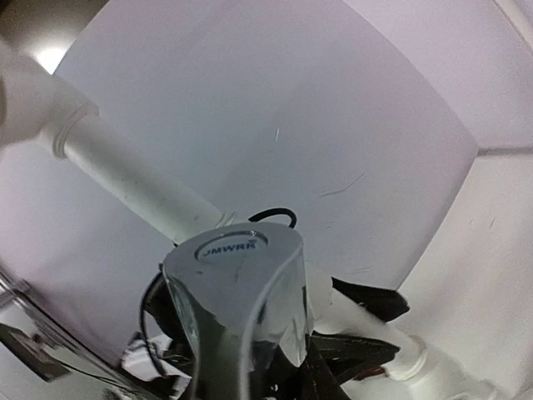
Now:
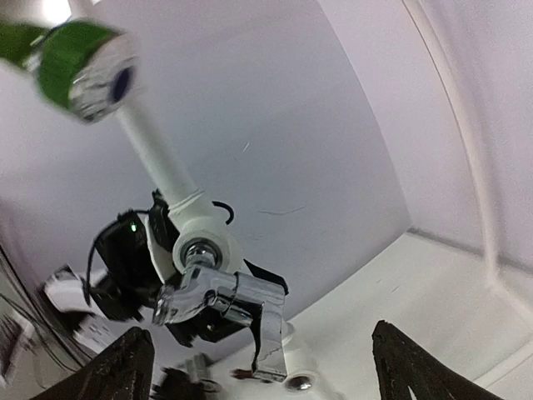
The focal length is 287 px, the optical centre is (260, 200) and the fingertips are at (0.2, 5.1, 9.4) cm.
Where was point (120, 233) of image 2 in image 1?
[165, 290]
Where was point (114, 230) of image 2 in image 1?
[157, 289]
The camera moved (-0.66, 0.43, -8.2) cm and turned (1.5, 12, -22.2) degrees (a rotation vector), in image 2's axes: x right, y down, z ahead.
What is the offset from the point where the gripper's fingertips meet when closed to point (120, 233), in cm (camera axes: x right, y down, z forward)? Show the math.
Same point in image 1: (165, 290)
Lens distortion: significant, but it mostly cancels in the depth
Without the rotation = (165, 290) rotated by (-1.5, -12, 22.2) degrees = (59, 248)
Disparity in x = 59 - 120 = -61 px
Pixels from centre = 59 - 260 = -201 px
Depth = (focal length * move right - pixels from centre * move ahead) / disparity = (287 * (-0.66) - (-201) * (-8.2)) / (-61) = (-189.42 - 1648.2) / (-61) = -1837.62 / (-61) = 30.1 cm
Right of the camera ~ -16.0 cm
Down from the camera ~ 3.8 cm
Offset = (right, down, depth) - fingertips = (-16.0, 3.8, 30.1) - (0.2, 5.1, 9.4) = (-16.2, -1.3, 20.7) cm
Between the fingers? no
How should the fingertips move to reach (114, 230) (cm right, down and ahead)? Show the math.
Same point in image 1: (157, 289)
Lens distortion: significant, but it mostly cancels in the depth
Without the rotation = (157, 289) rotated by (-1.5, -12, 22.2) degrees = (50, 244)
Disparity in x = 50 - 114 = -64 px
Pixels from centre = 50 - 260 = -210 px
Depth = (focal length * move right - pixels from centre * move ahead) / disparity = (287 * (-0.66) - (-210) * (-8.2)) / (-64) = (-189.42 - 1722) / (-64) = -1911.42 / (-64) = 29.9 cm
Right of the camera ~ -16.7 cm
Down from the camera ~ 3.4 cm
Offset = (right, down, depth) - fingertips = (-16.7, 3.4, 29.9) - (0.2, 5.1, 9.4) = (-16.9, -1.7, 20.5) cm
Between the fingers? no
